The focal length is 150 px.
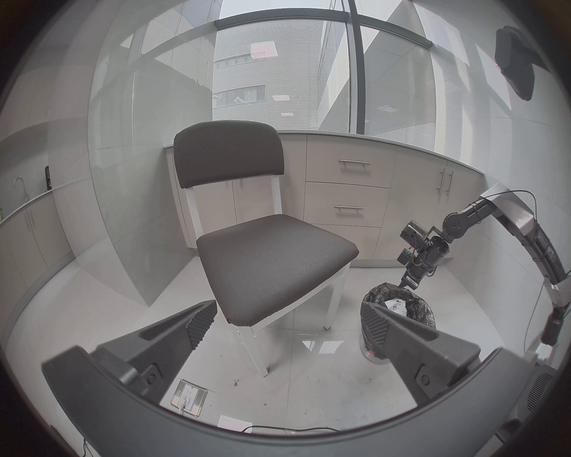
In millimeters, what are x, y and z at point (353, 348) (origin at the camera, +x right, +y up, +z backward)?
(280, -490, -507)

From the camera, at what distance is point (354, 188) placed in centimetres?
71.1

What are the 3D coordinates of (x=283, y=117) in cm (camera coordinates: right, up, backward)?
(-1.2, 85.2, -100.3)

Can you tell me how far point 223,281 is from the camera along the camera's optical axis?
0.277 m

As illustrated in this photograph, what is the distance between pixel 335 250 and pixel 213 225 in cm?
74.8

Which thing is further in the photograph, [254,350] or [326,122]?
[326,122]

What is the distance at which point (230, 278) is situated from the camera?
0.940 feet

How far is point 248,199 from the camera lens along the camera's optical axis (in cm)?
78.8

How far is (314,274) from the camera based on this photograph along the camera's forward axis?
1.014 feet

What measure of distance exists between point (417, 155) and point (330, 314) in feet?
2.872

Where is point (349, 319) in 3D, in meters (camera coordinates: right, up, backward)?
(0.307, -0.427, -0.641)

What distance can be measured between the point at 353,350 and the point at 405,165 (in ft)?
2.936

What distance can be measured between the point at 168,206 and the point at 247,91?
1.034 meters

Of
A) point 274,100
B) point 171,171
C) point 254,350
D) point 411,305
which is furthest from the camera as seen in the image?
point 274,100

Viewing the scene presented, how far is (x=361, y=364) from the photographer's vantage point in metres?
0.442

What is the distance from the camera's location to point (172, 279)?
0.816 meters

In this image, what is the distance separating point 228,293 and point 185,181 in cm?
35.4

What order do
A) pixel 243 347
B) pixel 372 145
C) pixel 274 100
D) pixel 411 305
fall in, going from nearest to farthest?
1. pixel 411 305
2. pixel 243 347
3. pixel 372 145
4. pixel 274 100

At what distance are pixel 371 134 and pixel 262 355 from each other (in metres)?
1.489

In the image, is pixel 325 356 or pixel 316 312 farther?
pixel 316 312

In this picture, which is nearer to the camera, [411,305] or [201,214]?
[411,305]

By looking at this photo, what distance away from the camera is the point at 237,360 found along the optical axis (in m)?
0.471

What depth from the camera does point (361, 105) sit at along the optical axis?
836mm
